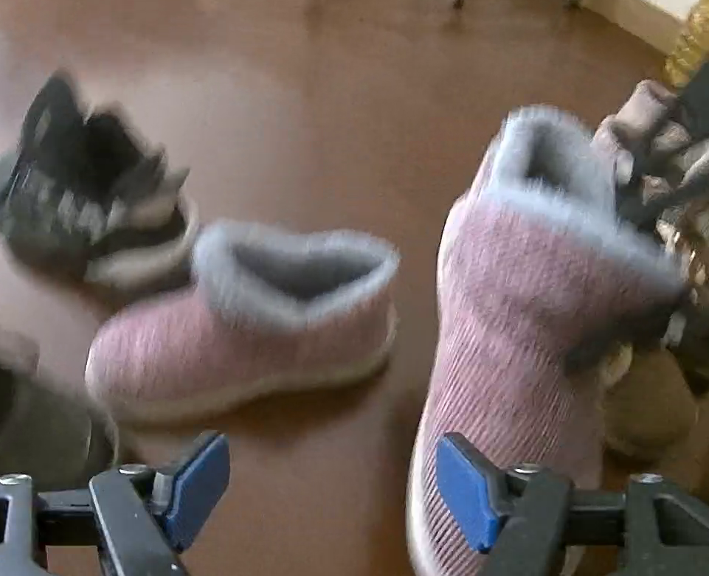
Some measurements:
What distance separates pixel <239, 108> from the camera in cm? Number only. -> 63.3
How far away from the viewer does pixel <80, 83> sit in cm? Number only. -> 66.4
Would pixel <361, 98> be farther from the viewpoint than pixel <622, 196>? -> Yep.
